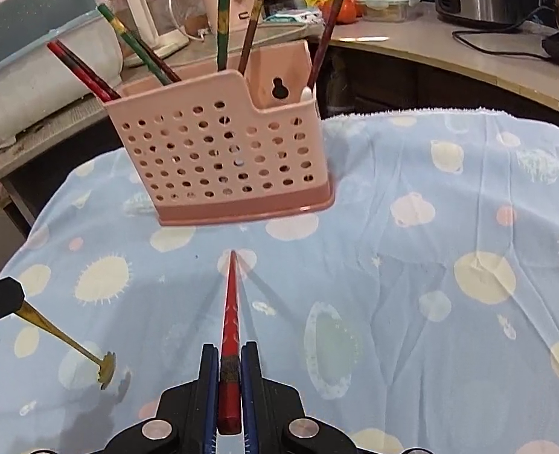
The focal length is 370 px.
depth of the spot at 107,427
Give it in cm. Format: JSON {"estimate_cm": 21.7}
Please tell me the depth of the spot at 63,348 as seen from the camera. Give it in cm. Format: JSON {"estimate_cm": 27.9}
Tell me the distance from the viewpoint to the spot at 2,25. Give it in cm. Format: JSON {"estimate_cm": 62.5}
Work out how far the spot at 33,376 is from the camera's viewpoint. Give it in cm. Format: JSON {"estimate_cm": 25.8}
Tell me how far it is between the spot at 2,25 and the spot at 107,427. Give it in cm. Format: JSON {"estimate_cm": 93.2}
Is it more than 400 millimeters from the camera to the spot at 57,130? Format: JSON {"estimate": true}
